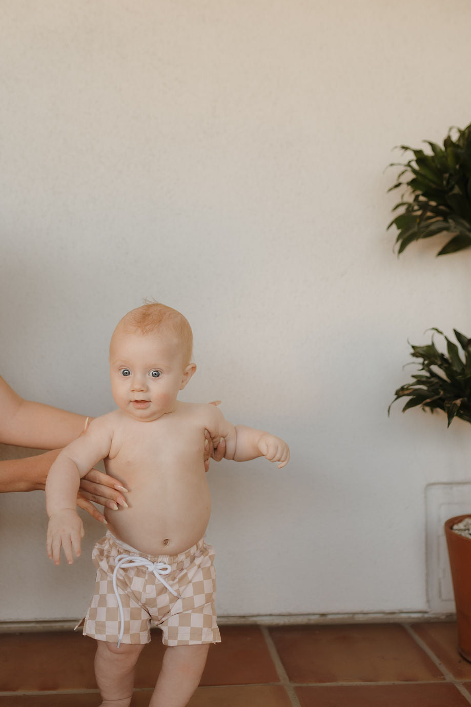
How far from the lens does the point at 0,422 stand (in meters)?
1.72

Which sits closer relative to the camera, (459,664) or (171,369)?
(171,369)

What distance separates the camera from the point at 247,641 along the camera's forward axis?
6.42 ft

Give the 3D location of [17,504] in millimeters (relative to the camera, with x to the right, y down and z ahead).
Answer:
(-682, 472, 2009)

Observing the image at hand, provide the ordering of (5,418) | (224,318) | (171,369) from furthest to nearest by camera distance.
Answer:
(224,318) → (5,418) → (171,369)

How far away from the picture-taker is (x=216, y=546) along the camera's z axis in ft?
6.72

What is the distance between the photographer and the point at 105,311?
200 cm

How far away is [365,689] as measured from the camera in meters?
1.68

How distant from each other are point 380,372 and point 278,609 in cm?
82

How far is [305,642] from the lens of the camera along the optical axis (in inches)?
77.0

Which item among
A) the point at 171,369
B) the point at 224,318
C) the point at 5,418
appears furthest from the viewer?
the point at 224,318

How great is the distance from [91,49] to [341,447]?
145 centimetres

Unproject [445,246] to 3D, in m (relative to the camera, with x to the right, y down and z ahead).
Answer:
(0.66, -0.34, 2.03)

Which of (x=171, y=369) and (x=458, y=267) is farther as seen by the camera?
(x=458, y=267)

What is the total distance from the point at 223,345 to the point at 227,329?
5 cm

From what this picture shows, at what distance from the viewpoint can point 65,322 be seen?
6.56 feet

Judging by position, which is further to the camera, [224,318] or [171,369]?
[224,318]

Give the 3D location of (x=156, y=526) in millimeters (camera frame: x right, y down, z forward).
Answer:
(-174, 380, 1414)

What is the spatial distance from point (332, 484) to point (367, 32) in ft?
4.68

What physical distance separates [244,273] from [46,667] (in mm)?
1268

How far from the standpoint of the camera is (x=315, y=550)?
208 centimetres

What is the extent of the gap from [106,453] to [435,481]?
117 centimetres

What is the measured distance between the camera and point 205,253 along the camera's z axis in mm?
2017
